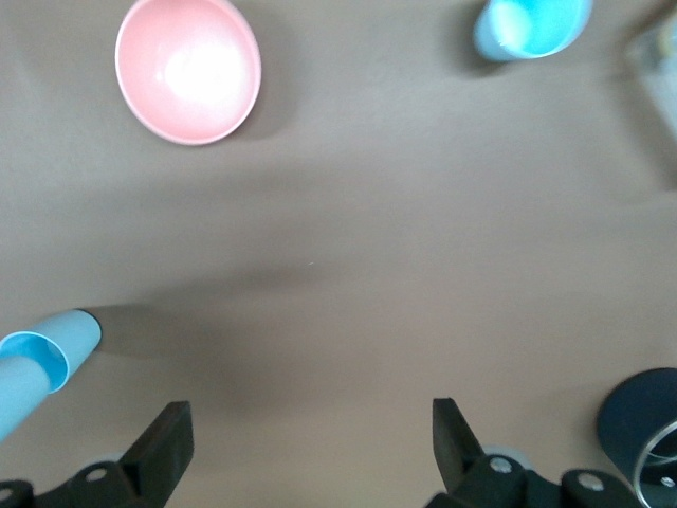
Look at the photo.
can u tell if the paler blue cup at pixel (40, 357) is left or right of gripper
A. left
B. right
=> A. left
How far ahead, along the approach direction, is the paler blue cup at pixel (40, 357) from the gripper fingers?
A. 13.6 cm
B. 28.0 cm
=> B. 28.0 cm
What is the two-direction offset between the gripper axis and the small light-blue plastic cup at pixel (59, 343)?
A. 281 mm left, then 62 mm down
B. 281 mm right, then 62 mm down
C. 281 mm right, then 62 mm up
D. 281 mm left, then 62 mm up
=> A. 281 mm left, then 62 mm down
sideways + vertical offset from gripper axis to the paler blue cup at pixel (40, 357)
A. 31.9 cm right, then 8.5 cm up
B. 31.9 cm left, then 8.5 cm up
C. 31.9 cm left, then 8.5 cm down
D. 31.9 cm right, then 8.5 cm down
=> C. 31.9 cm left, then 8.5 cm down
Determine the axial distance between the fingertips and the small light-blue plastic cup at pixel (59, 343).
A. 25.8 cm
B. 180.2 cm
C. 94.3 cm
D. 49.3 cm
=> A. 25.8 cm
